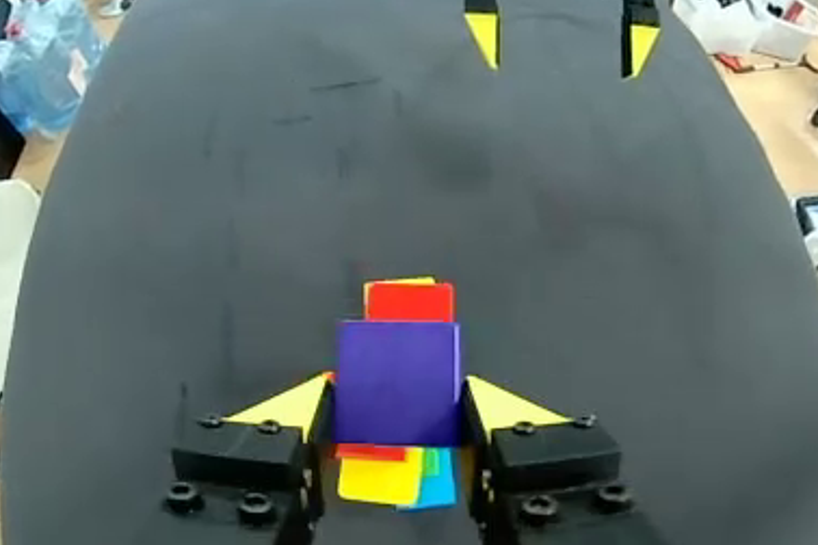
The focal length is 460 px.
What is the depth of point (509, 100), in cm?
36.4
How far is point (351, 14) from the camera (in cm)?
43.8
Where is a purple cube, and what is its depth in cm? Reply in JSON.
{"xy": [397, 368], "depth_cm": 10.5}
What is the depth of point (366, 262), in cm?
29.8
